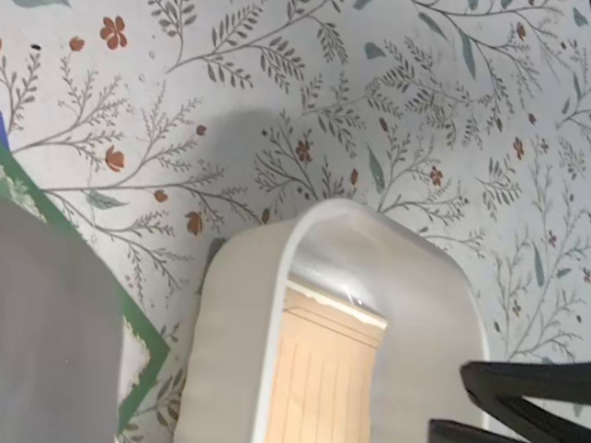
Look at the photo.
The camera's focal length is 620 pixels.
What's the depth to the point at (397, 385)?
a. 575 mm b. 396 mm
b.
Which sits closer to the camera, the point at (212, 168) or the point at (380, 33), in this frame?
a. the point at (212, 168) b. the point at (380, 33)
a.
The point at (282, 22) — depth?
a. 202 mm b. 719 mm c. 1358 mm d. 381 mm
d.
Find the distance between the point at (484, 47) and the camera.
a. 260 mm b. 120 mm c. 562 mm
c.
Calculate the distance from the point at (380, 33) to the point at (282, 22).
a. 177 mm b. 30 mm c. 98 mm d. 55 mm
c.
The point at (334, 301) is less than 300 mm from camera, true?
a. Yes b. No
b.
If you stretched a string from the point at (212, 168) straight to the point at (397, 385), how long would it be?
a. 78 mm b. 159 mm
b.
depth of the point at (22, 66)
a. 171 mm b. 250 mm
b.
